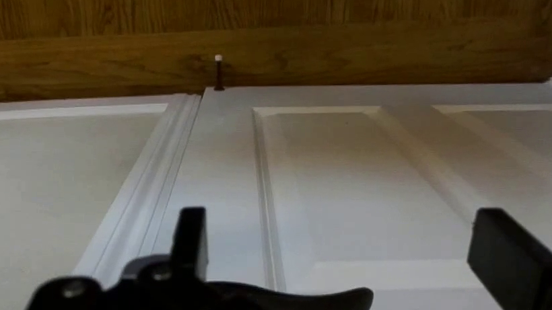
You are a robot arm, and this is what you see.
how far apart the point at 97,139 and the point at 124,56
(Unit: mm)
~324mm
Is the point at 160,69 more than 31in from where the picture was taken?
yes
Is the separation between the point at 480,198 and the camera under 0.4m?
no
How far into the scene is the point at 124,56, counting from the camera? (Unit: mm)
~1146mm
